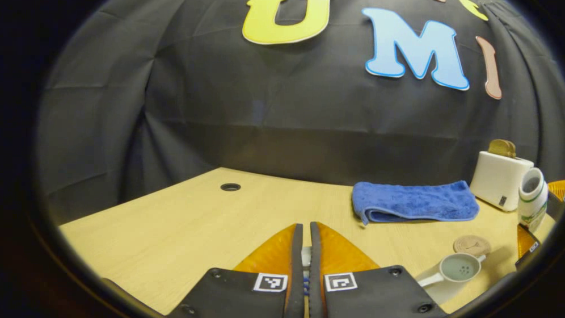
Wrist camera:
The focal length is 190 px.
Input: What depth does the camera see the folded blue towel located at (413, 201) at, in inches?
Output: Depth: 14.2 inches.
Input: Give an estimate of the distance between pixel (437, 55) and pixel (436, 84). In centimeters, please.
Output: It's about 13.2 centimeters.
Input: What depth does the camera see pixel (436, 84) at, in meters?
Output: 0.398 meters.
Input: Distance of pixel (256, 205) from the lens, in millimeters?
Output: It's about 444 millimeters away.
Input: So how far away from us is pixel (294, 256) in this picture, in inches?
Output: Pixel (294, 256) sits about 3.7 inches away.
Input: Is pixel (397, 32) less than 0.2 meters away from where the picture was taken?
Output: no
